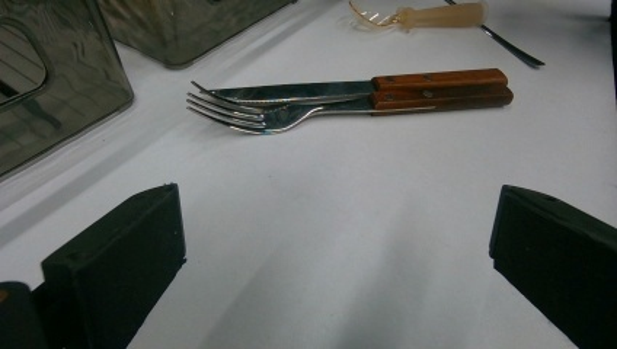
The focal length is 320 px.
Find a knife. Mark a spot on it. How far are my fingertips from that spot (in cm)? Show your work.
Where the fingertips would meet: at (335, 195), depth ≈ 11.4 cm
Knife: at (317, 92), depth ≈ 19.5 cm
Ahead = object depth - fingertip depth = 19.5 - 11.4 = 8.1 cm
Right of the fingertips ≈ -0.4 cm
Down from the fingertips ≈ -5.8 cm
Distance = √(ahead² + right² + down²) = √(8.1² + (-0.4)² + (-5.8)²) = 10.0 cm
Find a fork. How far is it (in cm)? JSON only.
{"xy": [255, 119], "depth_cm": 18.0}
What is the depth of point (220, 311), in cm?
11.9
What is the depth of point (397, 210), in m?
0.154
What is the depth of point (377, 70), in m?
0.227
